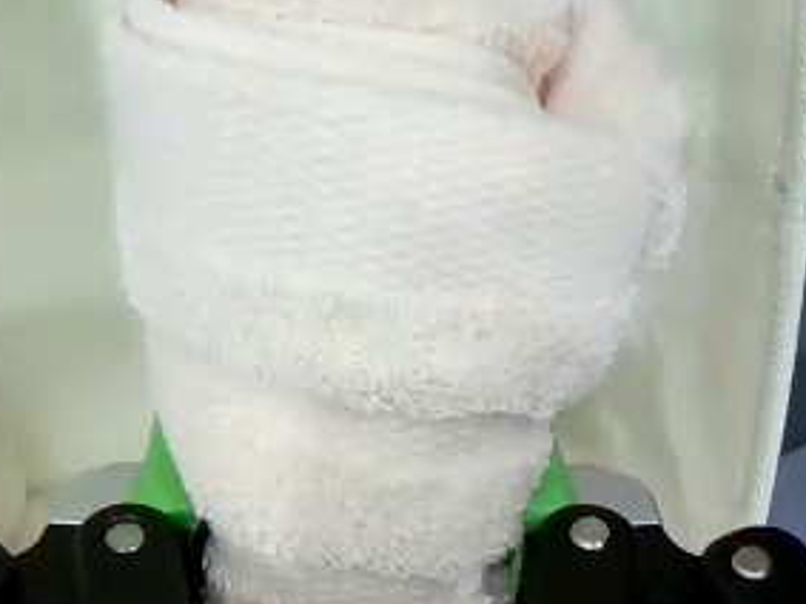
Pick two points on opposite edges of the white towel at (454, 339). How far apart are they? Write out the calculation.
Actual span: about 5.2 cm
Edge pixels: (150, 360), (622, 329)
Span in the image = sqrt((622 - 150)^2 + (360 - 329)^2) = 473 px
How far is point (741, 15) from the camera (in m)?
0.247
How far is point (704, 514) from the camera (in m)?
0.287
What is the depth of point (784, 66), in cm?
23.5
